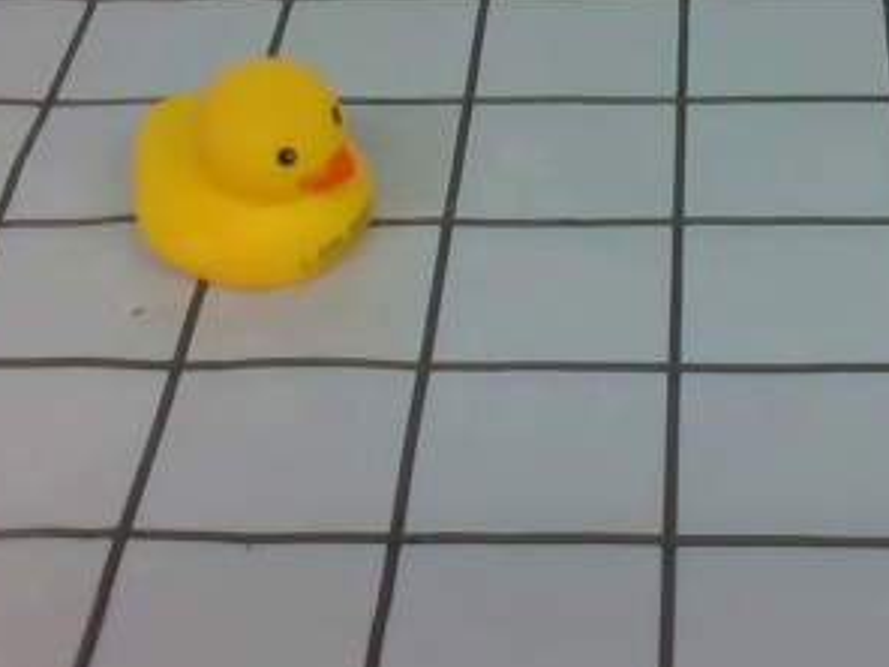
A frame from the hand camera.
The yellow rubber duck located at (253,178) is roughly 1.5 inches across.
